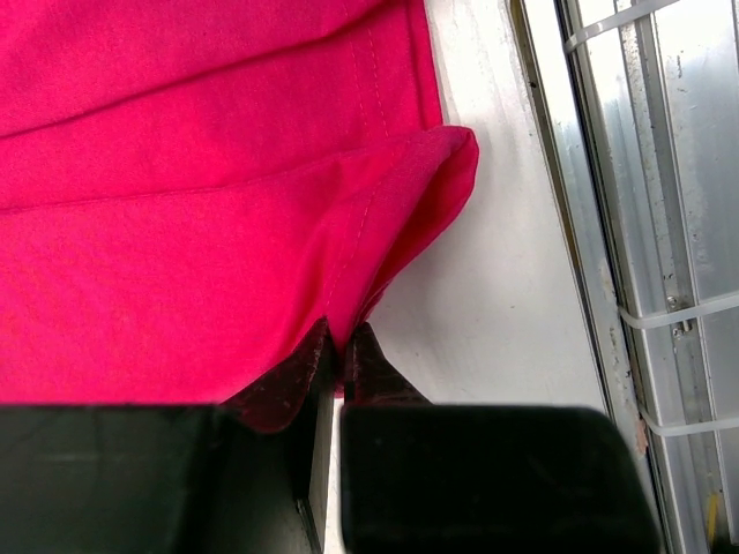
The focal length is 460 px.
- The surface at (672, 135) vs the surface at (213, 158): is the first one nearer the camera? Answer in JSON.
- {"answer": true}
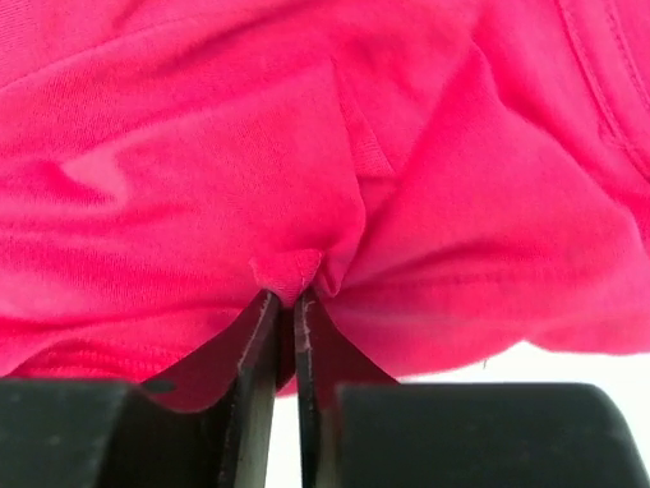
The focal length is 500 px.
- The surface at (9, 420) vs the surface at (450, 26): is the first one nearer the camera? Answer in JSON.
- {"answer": true}
